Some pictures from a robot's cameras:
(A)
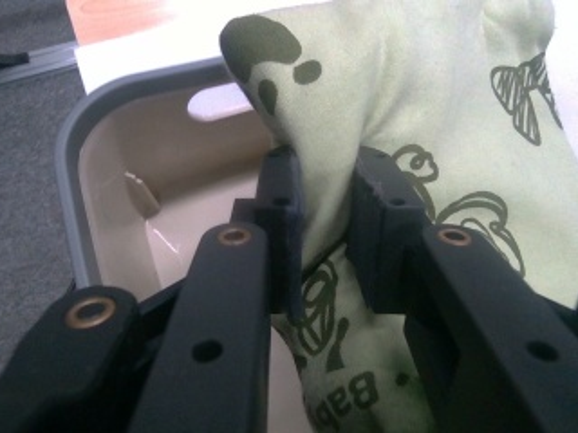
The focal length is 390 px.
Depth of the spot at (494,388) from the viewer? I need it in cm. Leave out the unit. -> 5.4
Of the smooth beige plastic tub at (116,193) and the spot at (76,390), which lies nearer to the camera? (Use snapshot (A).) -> spot at (76,390)
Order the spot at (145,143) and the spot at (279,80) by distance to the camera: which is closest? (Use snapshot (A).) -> spot at (279,80)
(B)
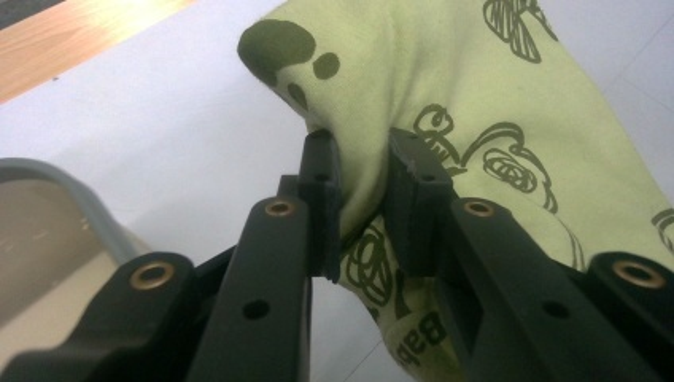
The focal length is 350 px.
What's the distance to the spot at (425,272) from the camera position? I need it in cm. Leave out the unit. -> 9.3
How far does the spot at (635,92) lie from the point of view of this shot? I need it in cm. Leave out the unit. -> 28.8
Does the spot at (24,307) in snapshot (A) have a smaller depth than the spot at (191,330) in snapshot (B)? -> no
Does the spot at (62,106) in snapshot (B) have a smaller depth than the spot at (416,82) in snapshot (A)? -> no
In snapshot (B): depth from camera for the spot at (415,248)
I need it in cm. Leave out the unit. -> 9.0
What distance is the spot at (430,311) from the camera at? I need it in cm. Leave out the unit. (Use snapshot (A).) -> 7.9
